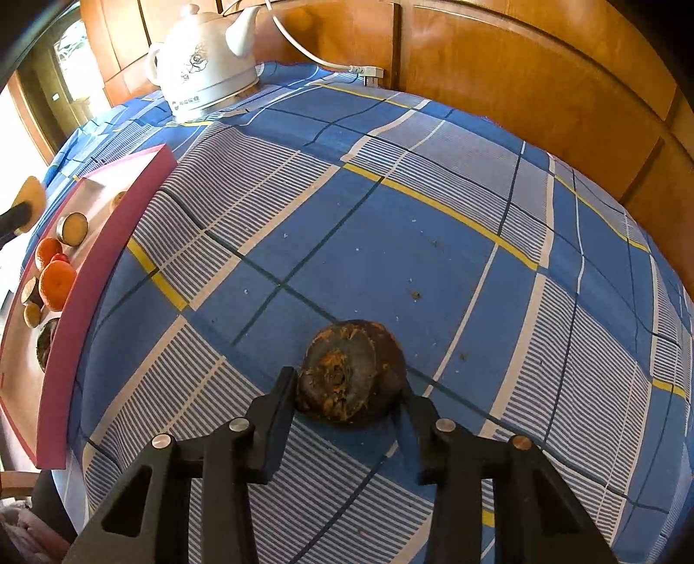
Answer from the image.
1. please estimate depth for the point at (x=384, y=512)
approx. 3.7 inches
2. camera to the point at (x=473, y=128) distance pls
approx. 9.0 inches
3. depth of the point at (x=168, y=231)
approx. 6.0 inches
4. As seen in the photo, which lies farther from the camera: the point at (x=156, y=258) or the point at (x=434, y=108)?
the point at (x=434, y=108)
5. At what distance from the camera does the point at (x=298, y=419) appear?
approx. 4.5 inches
6. please estimate depth for the point at (x=152, y=351)
approx. 5.0 inches
